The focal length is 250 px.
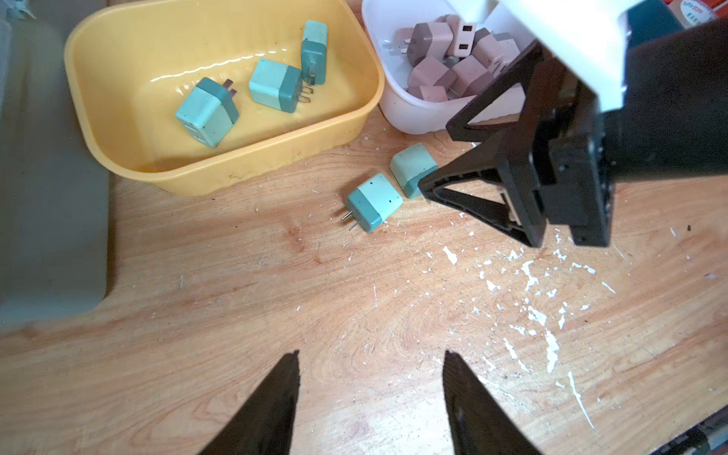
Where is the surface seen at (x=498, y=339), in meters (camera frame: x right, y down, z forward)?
(0.135, 0.116, 0.263)

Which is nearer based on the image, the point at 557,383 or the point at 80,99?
the point at 80,99

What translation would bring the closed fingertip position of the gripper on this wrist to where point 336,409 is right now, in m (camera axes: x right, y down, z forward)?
(-0.027, 0.103, 0.126)

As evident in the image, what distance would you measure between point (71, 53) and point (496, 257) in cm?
41.8

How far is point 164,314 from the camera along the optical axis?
21.7 cm

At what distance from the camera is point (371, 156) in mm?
298

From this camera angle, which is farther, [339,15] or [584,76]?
[339,15]

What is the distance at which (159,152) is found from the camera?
25.1cm

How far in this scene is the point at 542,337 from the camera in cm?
27.3

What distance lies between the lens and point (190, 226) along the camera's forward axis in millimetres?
241

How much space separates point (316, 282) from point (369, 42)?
0.760 feet

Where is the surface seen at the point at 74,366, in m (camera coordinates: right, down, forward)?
(-0.227, 0.106, 0.197)

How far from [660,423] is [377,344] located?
12.38 inches

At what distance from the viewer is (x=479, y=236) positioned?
0.294 m

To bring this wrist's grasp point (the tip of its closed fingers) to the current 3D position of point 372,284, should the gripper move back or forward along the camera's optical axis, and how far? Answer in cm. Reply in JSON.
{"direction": "forward", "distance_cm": 16.1}

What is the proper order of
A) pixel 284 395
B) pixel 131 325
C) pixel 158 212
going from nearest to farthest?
pixel 284 395
pixel 131 325
pixel 158 212

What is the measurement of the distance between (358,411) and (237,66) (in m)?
0.360

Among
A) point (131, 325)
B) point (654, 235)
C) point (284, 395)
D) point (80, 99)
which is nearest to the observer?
point (284, 395)

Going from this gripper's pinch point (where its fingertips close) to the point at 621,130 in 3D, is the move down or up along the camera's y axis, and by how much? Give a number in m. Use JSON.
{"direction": "up", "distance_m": 0.085}

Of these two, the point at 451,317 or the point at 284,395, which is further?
the point at 451,317

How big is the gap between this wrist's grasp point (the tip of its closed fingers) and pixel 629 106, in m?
0.139

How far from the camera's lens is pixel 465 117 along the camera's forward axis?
187 mm

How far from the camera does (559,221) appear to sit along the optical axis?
12.2cm

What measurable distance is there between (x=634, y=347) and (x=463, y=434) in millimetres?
352

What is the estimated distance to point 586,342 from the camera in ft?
0.920

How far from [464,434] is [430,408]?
18.7cm

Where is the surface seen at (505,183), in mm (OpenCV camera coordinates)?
(65, -16, 121)
